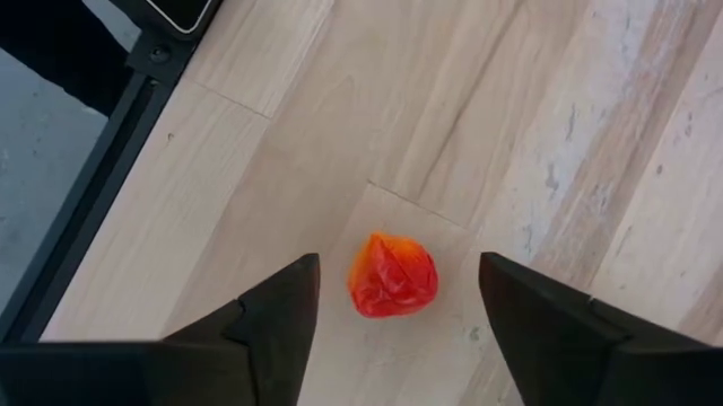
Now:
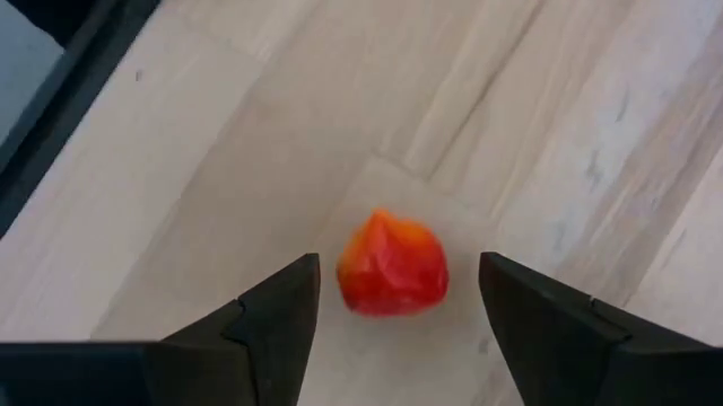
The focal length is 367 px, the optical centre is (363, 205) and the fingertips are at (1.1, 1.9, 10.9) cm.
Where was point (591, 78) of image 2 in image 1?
[542, 104]
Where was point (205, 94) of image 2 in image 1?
[225, 147]
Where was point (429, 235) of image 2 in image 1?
[419, 248]
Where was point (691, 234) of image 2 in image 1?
[637, 227]
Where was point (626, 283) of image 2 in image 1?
[587, 271]
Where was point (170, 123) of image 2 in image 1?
[199, 174]
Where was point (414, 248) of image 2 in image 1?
[407, 260]
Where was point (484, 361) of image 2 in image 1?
[475, 347]
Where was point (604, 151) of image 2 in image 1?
[559, 164]
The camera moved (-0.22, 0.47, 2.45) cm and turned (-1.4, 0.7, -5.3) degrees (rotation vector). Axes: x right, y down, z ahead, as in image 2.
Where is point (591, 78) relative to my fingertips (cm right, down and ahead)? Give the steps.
Same point in image 1: (542, 104)
Lens distortion: small
Without the rotation = (542, 104) rotated by (1.4, -0.7, 5.3) degrees = (547, 112)
Shift in x = 547 − 591 = -44 px
Pixels from centre = 547 − 363 = 184 px
Depth = (focal length × move right − pixels from centre × move ahead) / shift = (367 × (-0.22) − 184 × 2.45) / (-44) = (-80.74 − 450.8) / (-44) = -531.54 / (-44) = 12.1 cm
Right of the camera = (x − centre x) × depth / focal length = (591 − 363) × 12.1 / 367 = 7.5 cm
Down from the camera = (y − centre y) × depth / focal length = (78 − 205) × 12.1 / 367 = -4.2 cm
Offset = (right, down, depth) − fingertips = (7.5, -4.2, 12.1) − (1.1, 1.9, 10.9) = (6.4, -6.1, 1.2) cm
Between the fingers? no
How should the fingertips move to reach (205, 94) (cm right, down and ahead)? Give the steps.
Same point in image 1: (225, 147)
Lens distortion: small
Without the rotation = (225, 147) rotated by (1.4, -0.7, 5.3) degrees = (226, 125)
Shift in y = 125 − 94 = 31 px
Pixels from centre = 125 − 205 = -80 px
Depth = (focal length × move down − pixels from centre × move ahead) / shift = (367 × 0.47 − (-80) × 2.45) / 31 = (172.49 − (-196)) / 31 = 368.49 / 31 = 11.9 cm
Right of the camera = (x − centre x) × depth / focal length = (205 − 363) × 11.9 / 367 = -5.1 cm
Down from the camera = (y − centre y) × depth / focal length = (94 − 205) × 11.9 / 367 = -3.6 cm
Offset = (right, down, depth) − fingertips = (-5.1, -3.6, 11.9) − (1.1, 1.9, 10.9) = (-6.2, -5.5, 1.0) cm
Between the fingers? no
